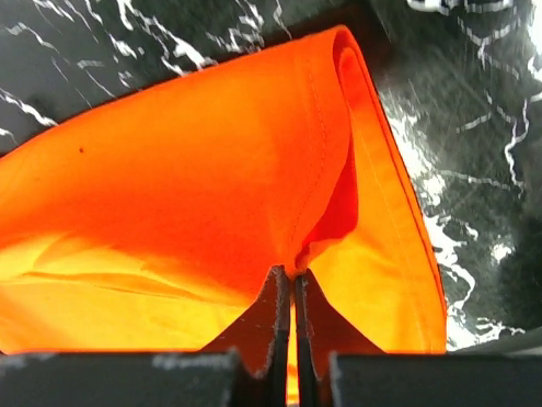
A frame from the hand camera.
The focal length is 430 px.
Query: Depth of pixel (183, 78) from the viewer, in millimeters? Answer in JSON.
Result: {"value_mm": 217}
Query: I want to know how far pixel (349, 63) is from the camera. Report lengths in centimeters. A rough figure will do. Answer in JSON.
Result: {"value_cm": 18}
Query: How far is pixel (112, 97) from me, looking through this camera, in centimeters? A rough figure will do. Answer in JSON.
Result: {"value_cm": 24}
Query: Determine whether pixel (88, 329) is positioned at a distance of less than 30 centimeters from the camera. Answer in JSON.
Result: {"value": false}
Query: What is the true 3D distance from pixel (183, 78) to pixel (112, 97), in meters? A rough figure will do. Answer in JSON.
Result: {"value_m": 0.05}
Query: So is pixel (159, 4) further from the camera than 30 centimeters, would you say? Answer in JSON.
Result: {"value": false}
